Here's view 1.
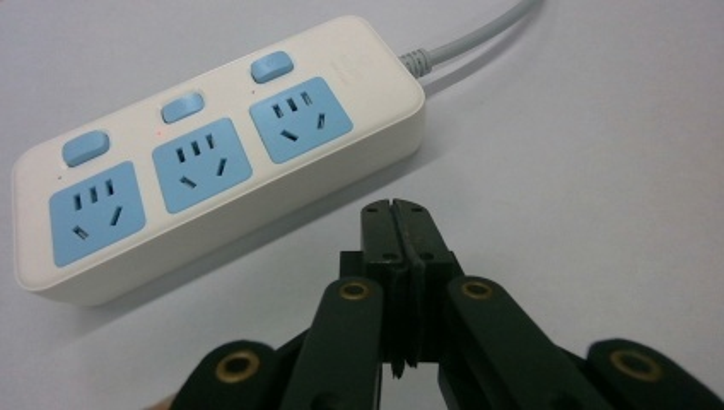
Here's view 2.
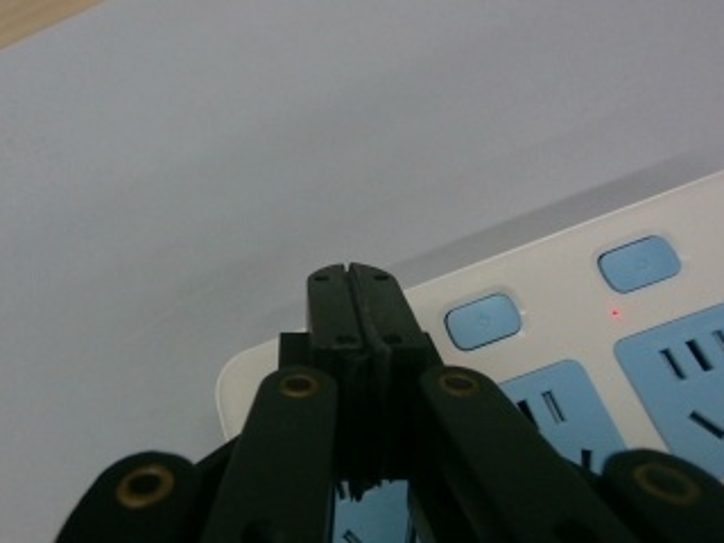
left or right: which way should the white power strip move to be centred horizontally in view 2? left
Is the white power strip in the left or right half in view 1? left
